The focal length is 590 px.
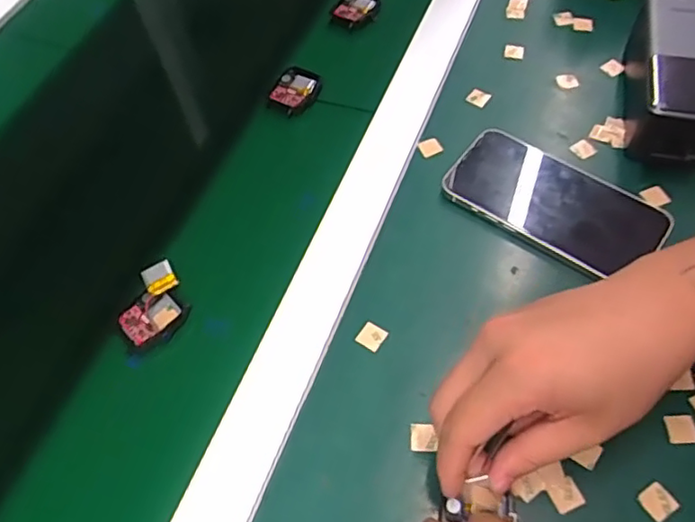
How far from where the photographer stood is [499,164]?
1.411 feet

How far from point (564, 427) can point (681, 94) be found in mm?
251

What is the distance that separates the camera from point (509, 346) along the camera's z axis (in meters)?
0.271

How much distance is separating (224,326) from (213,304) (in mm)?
23

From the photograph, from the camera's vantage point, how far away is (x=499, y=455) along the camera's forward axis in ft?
0.976

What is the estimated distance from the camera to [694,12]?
1.440 ft

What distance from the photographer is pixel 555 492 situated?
1.054 feet

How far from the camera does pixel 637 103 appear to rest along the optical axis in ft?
1.576

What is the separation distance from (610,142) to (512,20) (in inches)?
6.22

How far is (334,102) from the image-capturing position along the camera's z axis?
0.494 meters

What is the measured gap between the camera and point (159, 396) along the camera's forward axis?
0.538m

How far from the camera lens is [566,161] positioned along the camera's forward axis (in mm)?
431

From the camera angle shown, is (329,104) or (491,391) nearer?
(491,391)

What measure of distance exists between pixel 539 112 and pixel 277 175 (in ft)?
0.726

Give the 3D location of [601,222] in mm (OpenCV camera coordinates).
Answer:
(172, -26, 402)

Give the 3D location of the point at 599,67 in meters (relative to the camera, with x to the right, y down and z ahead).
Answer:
(0.207, -0.159, 0.490)

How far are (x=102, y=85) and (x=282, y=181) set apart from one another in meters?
0.314

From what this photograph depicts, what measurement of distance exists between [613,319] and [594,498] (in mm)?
107

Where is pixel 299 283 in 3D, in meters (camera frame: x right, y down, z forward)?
(-0.054, 0.025, 0.671)

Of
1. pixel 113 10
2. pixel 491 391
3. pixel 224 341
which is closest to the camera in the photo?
pixel 491 391

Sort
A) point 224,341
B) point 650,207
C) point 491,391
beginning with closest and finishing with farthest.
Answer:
point 491,391
point 650,207
point 224,341

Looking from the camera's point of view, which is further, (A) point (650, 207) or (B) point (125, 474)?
(B) point (125, 474)
